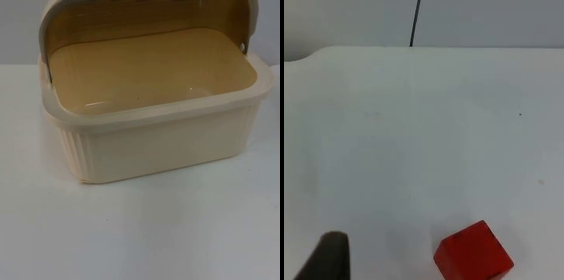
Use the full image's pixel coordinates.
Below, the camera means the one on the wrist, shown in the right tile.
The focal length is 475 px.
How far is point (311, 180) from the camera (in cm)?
53.6
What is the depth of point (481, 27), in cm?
63.8
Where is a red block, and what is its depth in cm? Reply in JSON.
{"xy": [473, 260], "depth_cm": 44.1}
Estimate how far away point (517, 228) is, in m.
0.517
